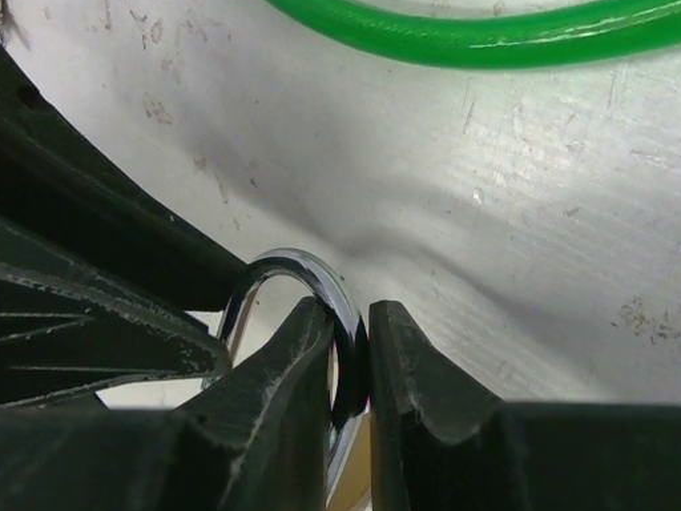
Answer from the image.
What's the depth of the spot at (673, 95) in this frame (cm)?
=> 11.4 cm, roughly.
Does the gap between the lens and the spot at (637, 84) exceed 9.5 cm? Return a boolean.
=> true
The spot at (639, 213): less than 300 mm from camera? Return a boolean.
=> true
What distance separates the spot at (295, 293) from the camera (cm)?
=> Looks like 22.1 cm.
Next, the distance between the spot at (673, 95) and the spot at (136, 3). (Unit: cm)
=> Around 20.7 cm.
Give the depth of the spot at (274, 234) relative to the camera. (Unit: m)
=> I'd say 0.217 m.
